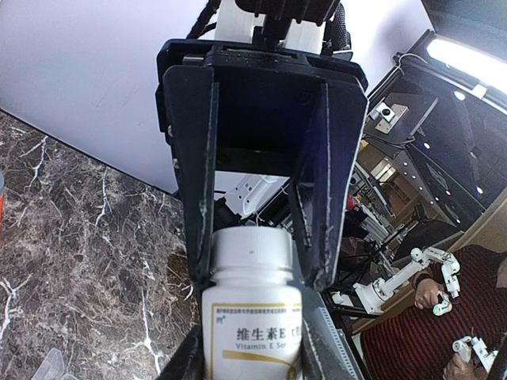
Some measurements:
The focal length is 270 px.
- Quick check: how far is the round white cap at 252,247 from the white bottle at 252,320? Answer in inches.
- About 0.9in
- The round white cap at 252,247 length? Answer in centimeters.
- About 2.6cm
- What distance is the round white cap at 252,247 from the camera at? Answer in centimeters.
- About 8.1cm
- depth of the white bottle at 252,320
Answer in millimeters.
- About 70mm
